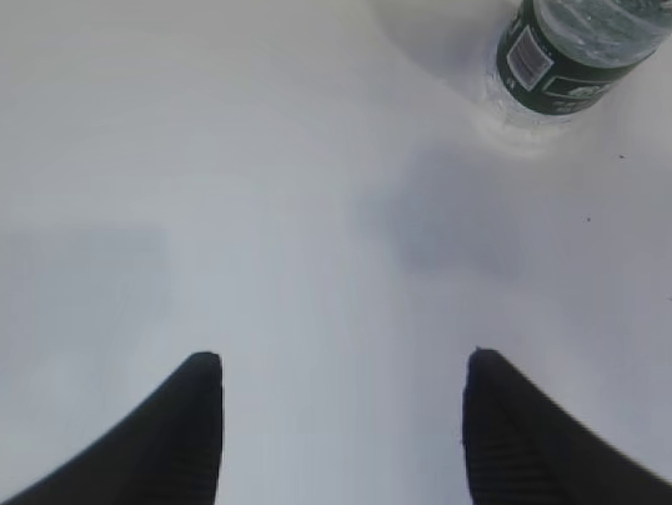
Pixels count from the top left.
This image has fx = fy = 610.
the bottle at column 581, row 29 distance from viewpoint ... 24 centimeters
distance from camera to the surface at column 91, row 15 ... 34 centimeters
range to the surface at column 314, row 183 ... 33 centimeters
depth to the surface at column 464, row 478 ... 31 centimeters
